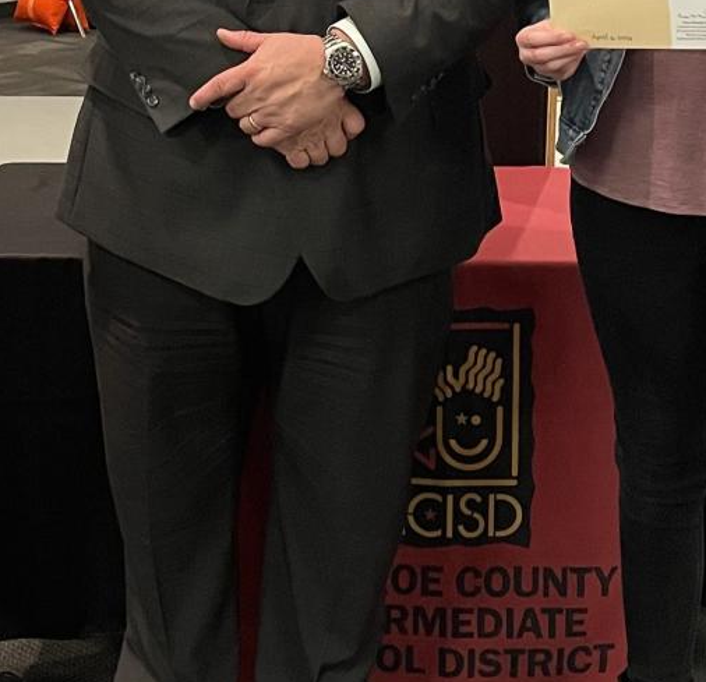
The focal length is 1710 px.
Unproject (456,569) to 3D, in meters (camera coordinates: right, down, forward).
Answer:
(0.15, 0.32, 2.43)

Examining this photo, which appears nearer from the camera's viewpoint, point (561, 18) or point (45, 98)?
point (561, 18)

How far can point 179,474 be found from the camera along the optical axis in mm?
2090

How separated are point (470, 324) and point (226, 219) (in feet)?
1.69

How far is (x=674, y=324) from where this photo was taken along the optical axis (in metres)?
1.89

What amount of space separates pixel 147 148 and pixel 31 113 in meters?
2.39

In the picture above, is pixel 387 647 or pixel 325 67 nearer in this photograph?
pixel 325 67

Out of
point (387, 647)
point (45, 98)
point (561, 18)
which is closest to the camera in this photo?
point (561, 18)

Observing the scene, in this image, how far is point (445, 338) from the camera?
7.05 ft

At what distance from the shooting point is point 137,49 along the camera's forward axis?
6.06 feet

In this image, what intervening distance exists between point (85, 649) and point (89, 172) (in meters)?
0.96

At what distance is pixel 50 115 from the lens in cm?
419

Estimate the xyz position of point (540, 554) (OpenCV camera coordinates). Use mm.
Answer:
(263, 297, 2435)

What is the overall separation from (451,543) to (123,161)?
785 millimetres

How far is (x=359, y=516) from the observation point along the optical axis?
208 cm

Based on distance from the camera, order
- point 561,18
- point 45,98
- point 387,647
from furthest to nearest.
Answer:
point 45,98 > point 387,647 > point 561,18

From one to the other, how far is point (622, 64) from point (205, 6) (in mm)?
457

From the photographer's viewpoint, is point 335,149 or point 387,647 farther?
point 387,647

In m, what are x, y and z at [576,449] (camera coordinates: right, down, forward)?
(0.31, 0.15, 2.39)

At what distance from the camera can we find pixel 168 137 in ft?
6.26

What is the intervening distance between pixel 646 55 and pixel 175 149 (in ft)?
1.75

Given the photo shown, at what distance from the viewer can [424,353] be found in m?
2.05

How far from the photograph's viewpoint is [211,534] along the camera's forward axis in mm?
2139
